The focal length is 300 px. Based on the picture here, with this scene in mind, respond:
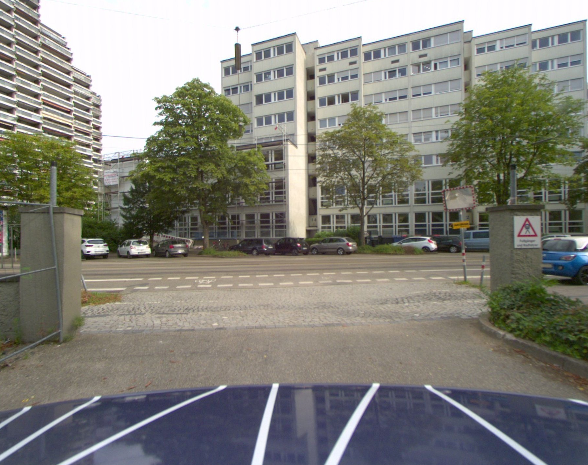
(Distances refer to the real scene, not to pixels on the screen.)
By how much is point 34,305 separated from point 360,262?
51.6 ft

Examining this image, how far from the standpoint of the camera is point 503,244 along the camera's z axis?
5204 millimetres

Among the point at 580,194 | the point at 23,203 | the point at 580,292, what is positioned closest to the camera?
the point at 580,292

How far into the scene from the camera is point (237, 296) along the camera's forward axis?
29.4ft

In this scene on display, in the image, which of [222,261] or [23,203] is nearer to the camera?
[222,261]

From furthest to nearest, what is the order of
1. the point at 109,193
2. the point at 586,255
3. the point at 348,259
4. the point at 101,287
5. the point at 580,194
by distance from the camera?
the point at 109,193, the point at 580,194, the point at 348,259, the point at 101,287, the point at 586,255

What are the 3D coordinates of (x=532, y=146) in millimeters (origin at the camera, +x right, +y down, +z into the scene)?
(20776, -7485, 27510)

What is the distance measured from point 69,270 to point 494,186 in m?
31.6

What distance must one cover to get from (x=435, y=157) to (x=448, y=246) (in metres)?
14.0

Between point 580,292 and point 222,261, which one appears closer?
point 580,292

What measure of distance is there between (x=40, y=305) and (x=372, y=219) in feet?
136

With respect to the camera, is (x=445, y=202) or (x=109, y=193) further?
(x=109, y=193)

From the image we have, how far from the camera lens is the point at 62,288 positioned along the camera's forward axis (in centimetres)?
411

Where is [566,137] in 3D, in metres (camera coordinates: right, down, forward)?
(20.79, -7.23, 24.20)

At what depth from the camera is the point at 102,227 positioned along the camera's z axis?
98.5 feet

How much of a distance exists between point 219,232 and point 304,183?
1250cm

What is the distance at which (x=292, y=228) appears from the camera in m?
32.6

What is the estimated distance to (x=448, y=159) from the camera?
31.5 meters

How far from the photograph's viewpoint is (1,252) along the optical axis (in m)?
3.98

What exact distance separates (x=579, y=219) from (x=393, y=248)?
2877 centimetres

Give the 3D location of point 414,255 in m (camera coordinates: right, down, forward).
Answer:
(9.31, 1.77, 23.82)

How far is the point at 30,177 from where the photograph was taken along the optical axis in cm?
1964

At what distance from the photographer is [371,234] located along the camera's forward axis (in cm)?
3804
